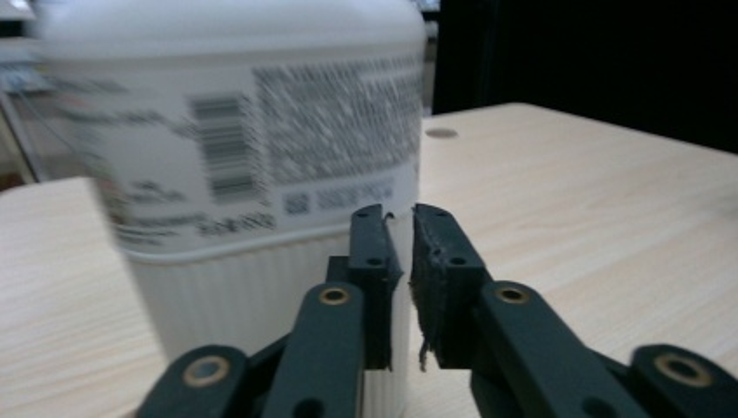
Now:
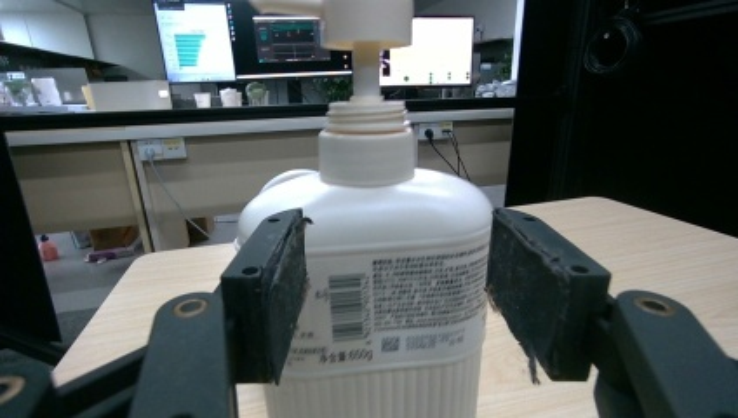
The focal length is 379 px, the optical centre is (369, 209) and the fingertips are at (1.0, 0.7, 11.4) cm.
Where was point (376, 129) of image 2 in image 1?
out of view
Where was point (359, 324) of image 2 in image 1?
[247, 175]
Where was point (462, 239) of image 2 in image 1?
[381, 41]
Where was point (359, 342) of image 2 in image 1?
[251, 202]
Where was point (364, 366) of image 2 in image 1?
[264, 238]
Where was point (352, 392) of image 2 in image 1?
[253, 276]
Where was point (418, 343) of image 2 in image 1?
[334, 201]
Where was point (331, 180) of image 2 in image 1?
out of view
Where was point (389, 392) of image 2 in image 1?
[302, 273]
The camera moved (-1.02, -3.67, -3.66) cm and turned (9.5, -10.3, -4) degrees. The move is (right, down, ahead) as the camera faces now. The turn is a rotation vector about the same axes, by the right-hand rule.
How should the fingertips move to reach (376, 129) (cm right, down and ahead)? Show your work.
Match in image 1: out of view, so can't triangulate
Depth by eye ~ 13.2 cm
Right of the camera = (x - centre x) * depth / focal length = (376 - 369) * 13.2 / 379 = 0.2 cm
Down from the camera = (y - centre y) * depth / focal length = (129 - 209) * 13.2 / 379 = -2.8 cm
Offset = (right, down, depth) - fingertips = (0.2, -2.8, 13.2) - (1.0, 0.7, 11.4) = (-0.8, -3.5, 1.8) cm
Would the fingertips close on that exact spot? no
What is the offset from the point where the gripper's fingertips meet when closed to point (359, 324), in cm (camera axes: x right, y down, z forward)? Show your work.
Match in image 1: (247, 175)
Lens distortion: small
Without the rotation = (247, 175) rotated by (-9.5, 10.3, 4) degrees = (319, 232)
Shift in y = 232 - 324 = -92 px
Pixels from centre = 232 - 209 = 23 px
Depth = (focal length * move down - pixels from centre * move ahead) / shift = (379 * (-3.67) - 23 * (-3.66)) / (-92) = (-1390.93 - (-84.18)) / (-92) = -1306.75 / (-92) = 14.2 cm
Right of the camera = (x - centre x) * depth / focal length = (359 - 369) * 14.2 / 379 = -0.4 cm
Down from the camera = (y - centre y) * depth / focal length = (324 - 209) * 14.2 / 379 = 4.3 cm
Offset = (right, down, depth) - fingertips = (-0.4, 4.3, 14.2) - (1.0, 0.7, 11.4) = (-1.4, 3.6, 2.8) cm
Would the fingertips close on that exact spot? no
